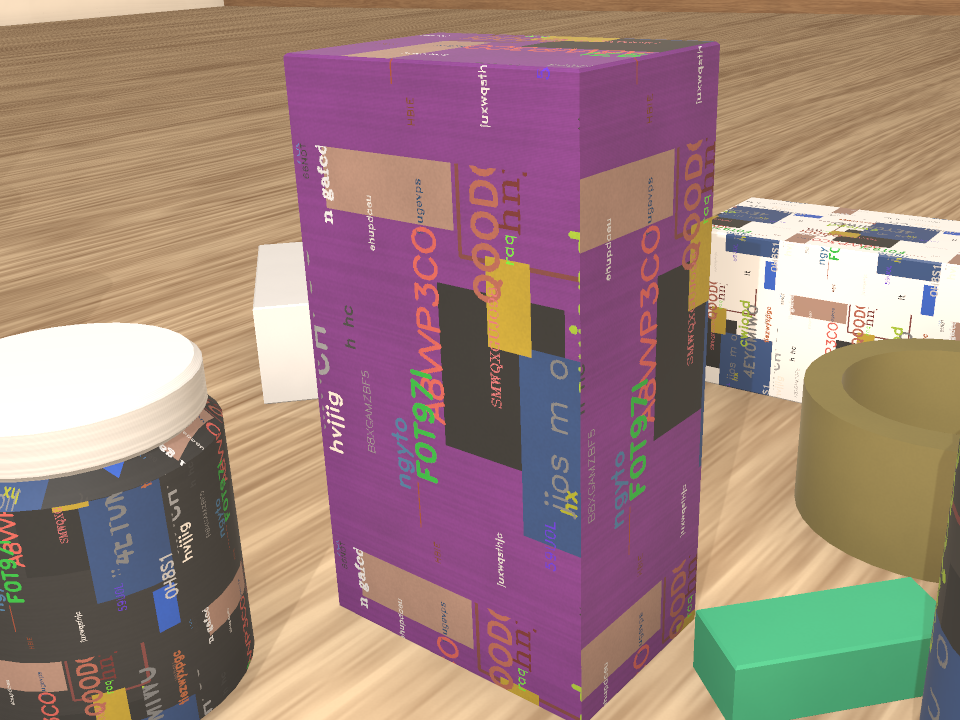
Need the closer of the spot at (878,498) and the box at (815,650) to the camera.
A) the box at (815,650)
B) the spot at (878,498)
A) the box at (815,650)
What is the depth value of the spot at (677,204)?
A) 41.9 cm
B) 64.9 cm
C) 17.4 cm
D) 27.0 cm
D) 27.0 cm
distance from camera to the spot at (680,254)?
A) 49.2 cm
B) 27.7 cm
B) 27.7 cm
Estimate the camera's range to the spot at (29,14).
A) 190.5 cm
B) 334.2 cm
B) 334.2 cm
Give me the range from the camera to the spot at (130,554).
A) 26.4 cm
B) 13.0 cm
A) 26.4 cm
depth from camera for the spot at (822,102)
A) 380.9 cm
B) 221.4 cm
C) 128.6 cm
C) 128.6 cm
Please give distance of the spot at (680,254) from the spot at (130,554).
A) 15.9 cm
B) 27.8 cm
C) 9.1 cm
A) 15.9 cm
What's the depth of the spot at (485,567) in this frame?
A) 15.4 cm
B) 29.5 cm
B) 29.5 cm
